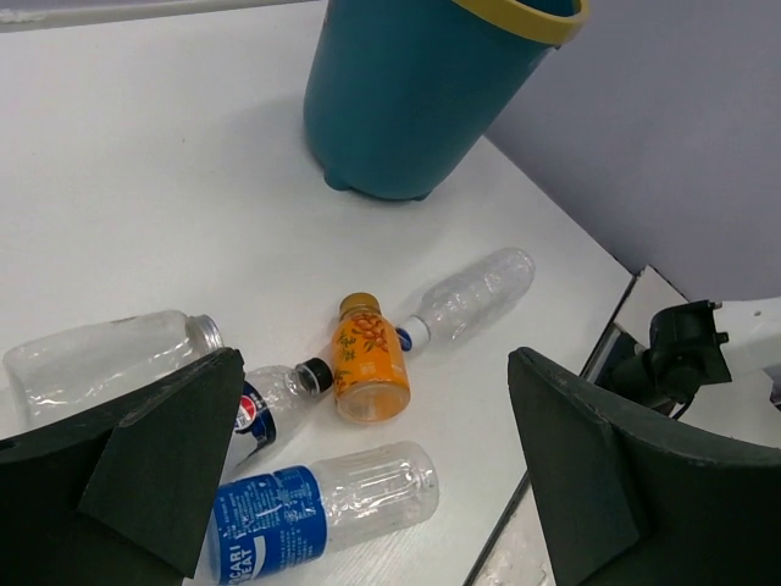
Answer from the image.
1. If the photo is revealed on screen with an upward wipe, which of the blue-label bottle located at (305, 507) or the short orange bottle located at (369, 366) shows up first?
the blue-label bottle
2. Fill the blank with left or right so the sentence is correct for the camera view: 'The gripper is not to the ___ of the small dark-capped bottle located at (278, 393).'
left
